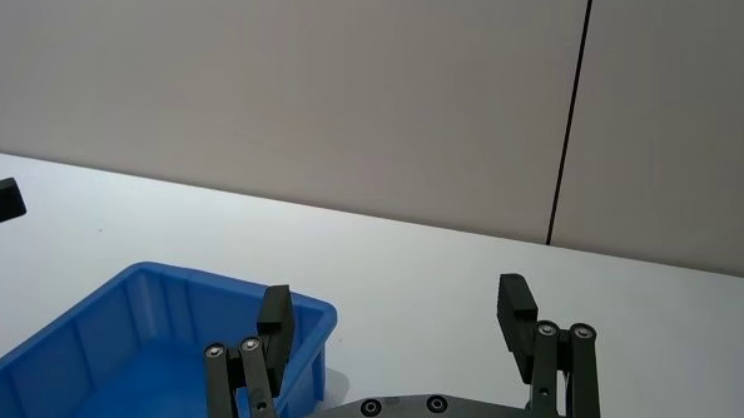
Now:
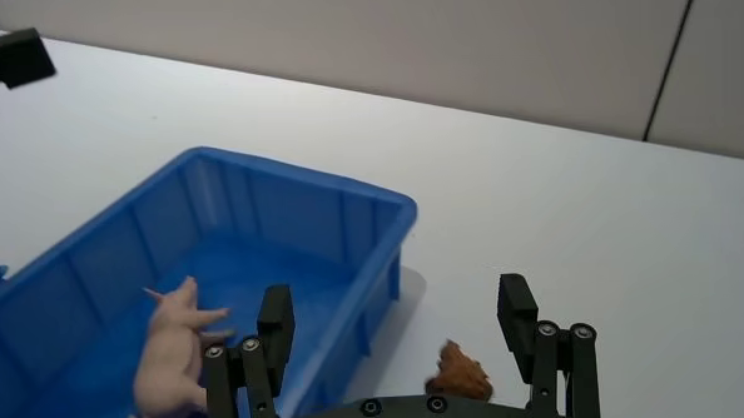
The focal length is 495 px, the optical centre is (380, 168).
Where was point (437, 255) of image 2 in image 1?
[359, 355]
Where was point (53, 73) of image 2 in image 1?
[23, 212]
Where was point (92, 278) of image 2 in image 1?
[30, 393]
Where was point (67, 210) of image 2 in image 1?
[1, 327]
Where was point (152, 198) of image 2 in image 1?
[95, 312]
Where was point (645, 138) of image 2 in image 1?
[548, 241]
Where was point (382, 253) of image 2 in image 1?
[307, 350]
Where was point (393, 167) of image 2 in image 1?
[322, 273]
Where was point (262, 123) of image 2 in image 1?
[201, 234]
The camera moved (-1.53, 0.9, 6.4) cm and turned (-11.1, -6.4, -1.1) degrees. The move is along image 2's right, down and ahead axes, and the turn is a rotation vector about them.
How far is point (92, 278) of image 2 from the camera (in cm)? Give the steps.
In image 1: (30, 393)
Lens distortion: small
Without the rotation = (30, 393) rotated by (11.1, 6.4, 1.1) degrees = (122, 270)
Shift in x = 122 - 92 = 30 px
Pixels from centre = 122 - 380 = -258 px
Depth = (focal length * move right - pixels from centre * move ahead) / shift = (495 * (-1.53) - (-258) * 6.4) / 30 = (-757.35 - (-1651.2)) / 30 = 893.85 / 30 = 29.8 cm
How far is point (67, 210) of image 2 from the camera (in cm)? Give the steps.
In image 1: (1, 327)
Lens distortion: small
Without the rotation = (1, 327) rotated by (11.1, 6.4, 1.1) degrees = (93, 213)
Shift in x = 93 - 67 = 26 px
Pixels from centre = 93 - 380 = -287 px
Depth = (focal length * move right - pixels from centre * move ahead) / shift = (495 * (-1.53) - (-287) * 6.4) / 26 = (-757.35 - (-1836.8)) / 26 = 1079.45 / 26 = 41.5 cm
